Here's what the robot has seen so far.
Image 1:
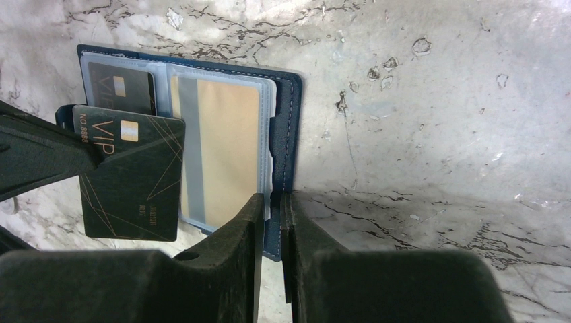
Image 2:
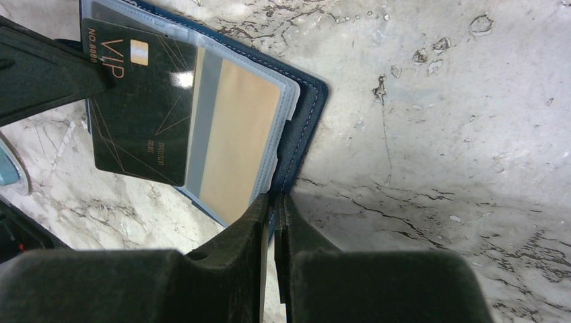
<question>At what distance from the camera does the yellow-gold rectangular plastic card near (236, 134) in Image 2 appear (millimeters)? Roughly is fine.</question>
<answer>The depth is 142 mm.</answer>
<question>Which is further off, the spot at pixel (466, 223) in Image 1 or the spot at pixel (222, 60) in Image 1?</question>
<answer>The spot at pixel (222, 60) in Image 1 is more distant.</answer>
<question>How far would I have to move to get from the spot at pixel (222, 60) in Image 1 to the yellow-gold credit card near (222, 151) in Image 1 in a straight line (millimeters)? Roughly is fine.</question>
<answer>About 46 mm.</answer>
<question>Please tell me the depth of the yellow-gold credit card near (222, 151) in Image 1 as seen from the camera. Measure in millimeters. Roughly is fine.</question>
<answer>Close to 154 mm.</answer>
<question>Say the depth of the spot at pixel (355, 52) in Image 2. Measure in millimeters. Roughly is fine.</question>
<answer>111 mm from the camera.</answer>
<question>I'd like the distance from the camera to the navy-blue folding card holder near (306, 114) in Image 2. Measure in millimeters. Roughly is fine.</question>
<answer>Maybe 126 mm.</answer>
